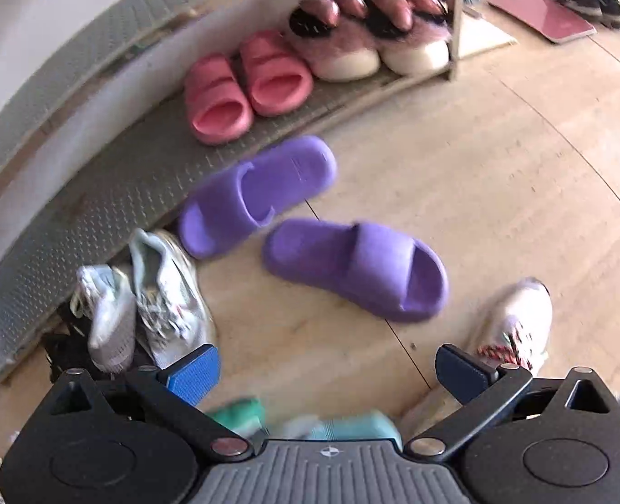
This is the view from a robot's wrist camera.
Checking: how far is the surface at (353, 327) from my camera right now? 428 millimetres
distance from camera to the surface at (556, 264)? 384 millimetres
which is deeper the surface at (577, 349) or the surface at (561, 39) the surface at (561, 39)
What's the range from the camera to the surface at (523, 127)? 483 millimetres
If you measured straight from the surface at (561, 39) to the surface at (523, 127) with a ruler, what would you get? 411 millimetres
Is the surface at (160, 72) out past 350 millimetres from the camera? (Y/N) Y
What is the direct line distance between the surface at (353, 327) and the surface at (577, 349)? 318 millimetres
